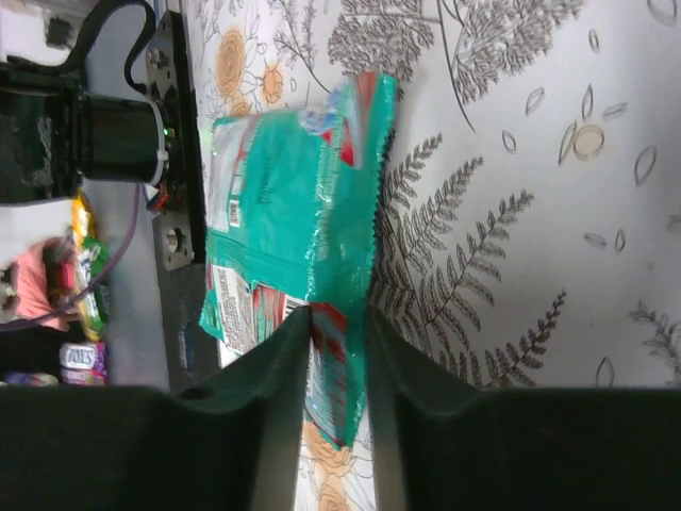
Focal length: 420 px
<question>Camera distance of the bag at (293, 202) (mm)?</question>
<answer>The camera is 155mm from the bag at (293, 202).</answer>
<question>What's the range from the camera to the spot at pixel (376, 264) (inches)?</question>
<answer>That's 6.5in.</answer>
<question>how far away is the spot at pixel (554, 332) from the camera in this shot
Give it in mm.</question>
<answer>It's roughly 113mm from the lens.</answer>
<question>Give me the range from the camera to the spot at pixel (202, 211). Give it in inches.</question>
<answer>12.2in or so.</answer>
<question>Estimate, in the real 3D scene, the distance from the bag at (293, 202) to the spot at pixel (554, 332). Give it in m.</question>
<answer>I'd say 0.096m.</answer>
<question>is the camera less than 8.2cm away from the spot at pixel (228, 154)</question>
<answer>No.</answer>
